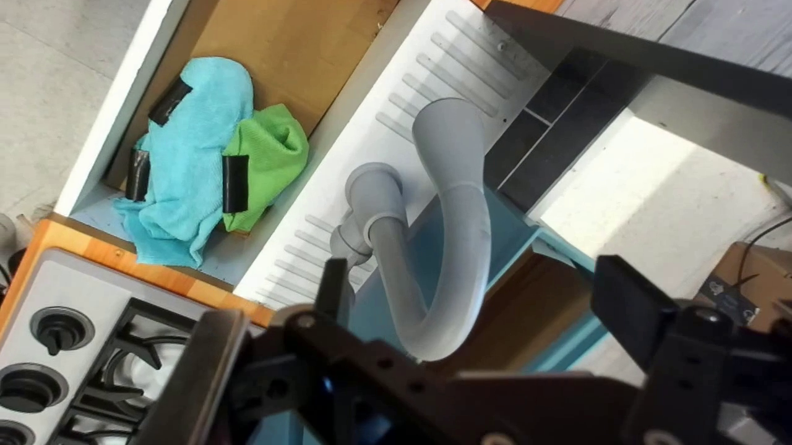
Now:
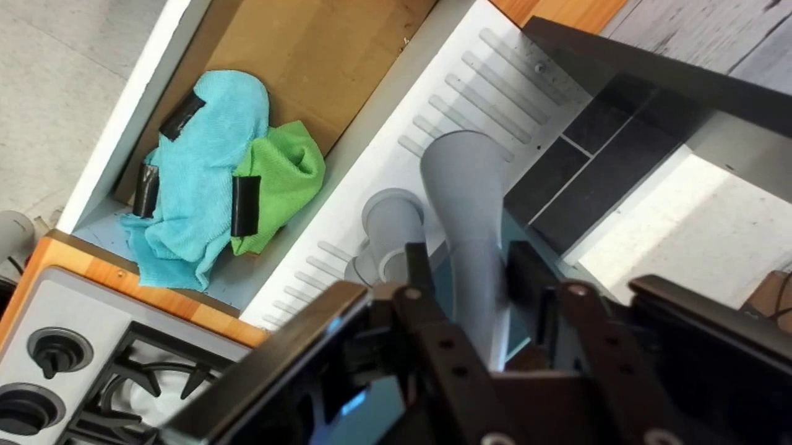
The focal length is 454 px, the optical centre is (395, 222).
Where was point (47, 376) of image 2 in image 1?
[51, 353]
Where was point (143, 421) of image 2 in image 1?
[145, 395]
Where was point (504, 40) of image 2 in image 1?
[469, 21]
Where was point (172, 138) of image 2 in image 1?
[161, 124]
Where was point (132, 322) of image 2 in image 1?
[132, 299]
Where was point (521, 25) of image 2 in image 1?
[483, 7]
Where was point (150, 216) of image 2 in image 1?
[142, 199]
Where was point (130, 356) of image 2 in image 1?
[130, 331]
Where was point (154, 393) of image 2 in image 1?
[155, 366]
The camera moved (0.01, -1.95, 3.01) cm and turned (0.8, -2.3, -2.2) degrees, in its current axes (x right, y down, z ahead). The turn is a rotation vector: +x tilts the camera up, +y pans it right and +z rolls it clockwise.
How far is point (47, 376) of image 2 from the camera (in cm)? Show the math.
In image 1: (51, 353)
Lens distortion: small
Without the rotation = (51, 353) rotated by (-0.8, 2.3, 2.2) degrees = (73, 343)
Disparity in y = 343 - 376 = -33 px
Pixels from centre = 343 - 222 = 121 px
Depth = (focal length * move down - pixels from centre * move ahead) / disparity = (454 * (-1.95) - 121 * 3.01) / (-33) = (-885.3 - 364.21) / (-33) = -1249.51 / (-33) = 37.9 cm
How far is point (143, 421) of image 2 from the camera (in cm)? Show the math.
In image 1: (145, 395)
Lens distortion: small
Without the rotation = (145, 395) rotated by (-0.8, 2.3, 2.2) degrees = (161, 389)
Disparity in y = 389 - 421 = -32 px
Pixels from centre = 389 - 222 = 167 px
Depth = (focal length * move down - pixels from centre * move ahead) / disparity = (454 * (-1.95) - 167 * 3.01) / (-32) = (-885.3 - 502.67) / (-32) = -1387.97 / (-32) = 43.4 cm
